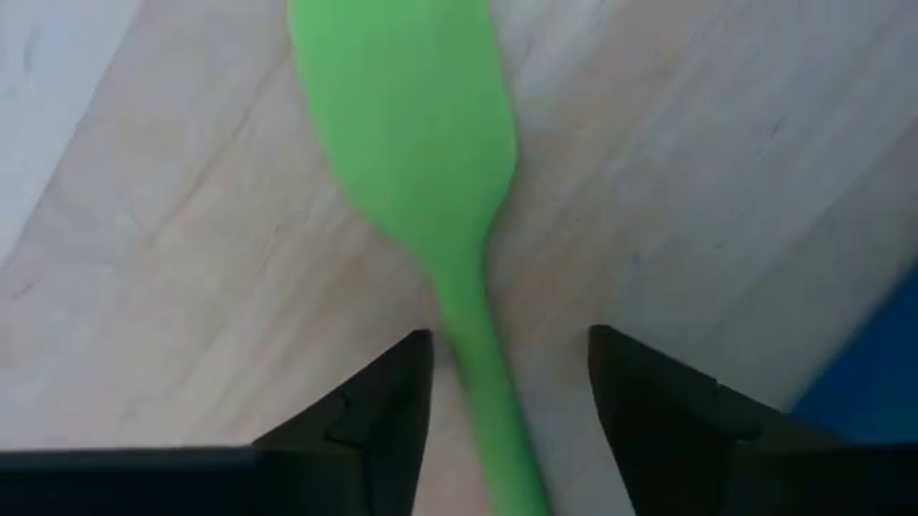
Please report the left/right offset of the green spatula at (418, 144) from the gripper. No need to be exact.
Left: 19 millimetres.

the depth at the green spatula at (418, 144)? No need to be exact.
About 95 millimetres.

